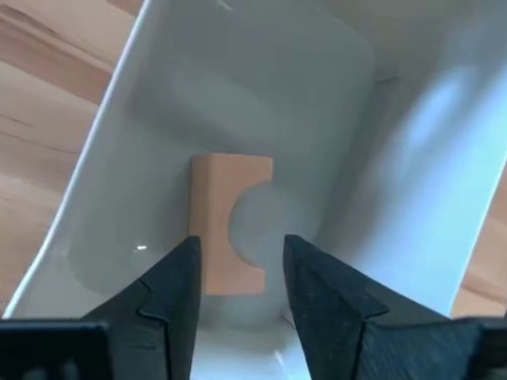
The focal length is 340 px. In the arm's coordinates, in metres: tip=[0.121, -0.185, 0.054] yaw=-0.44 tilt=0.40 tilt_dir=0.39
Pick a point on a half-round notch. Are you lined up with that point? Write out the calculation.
Half-round notch: pixel (223, 215)
Going straight down, the gripper lands at: (210, 226)
Error right in the picture ≈ 0.006 m
Error up in the picture ≈ 0.004 m
Picture right, in the arm's axes = (cos(yaw), sin(yaw)) = (cos(-0.44), sin(-0.44)) = (0.905, -0.426)
Picture up, in the arm's axes = (-sin(yaw), cos(yaw)) = (0.426, 0.905)
Move = error right × picture right + error up × picture up = 0.006 × (0.905, -0.426) + 0.004 × (0.426, 0.905) = (0.007, 0.001) m
New position = tip + move = (0.121, -0.185) + (0.007, 0.001) = (0.128, -0.184) m
Distance to move = √(0.007² + 0.001²) = 0.007 m
Lined up (within 0.02 m)? 0.007 < 0.02, so yes
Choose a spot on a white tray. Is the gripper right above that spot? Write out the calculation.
White tray: pixel (397, 158)
Going straight down, the gripper lands at: (210, 226)
Error right in the picture ≈ 0.095 m
Error up in the picture ≈ 0.030 m
Picture right, in the arm's axes = (cos(yaw), sin(yaw)) = (cos(-0.44), sin(-0.44)) = (0.905, -0.426)
Picture up, in the arm's axes = (-sin(yaw), cos(yaw)) = (0.426, 0.905)
Move = error right × picture right + error up × picture up = 0.095 × (0.905, -0.426) + 0.030 × (0.426, 0.905) = (0.099, -0.013) m
New position = tip + move = (0.121, -0.185) + (0.099, -0.013) = (0.220, -0.198) m
Distance to move = √(0.099² + (-0.013)²) = 0.100 m
Lined up (within 0.02 m)? 0.100 ≥ 0.02, so no
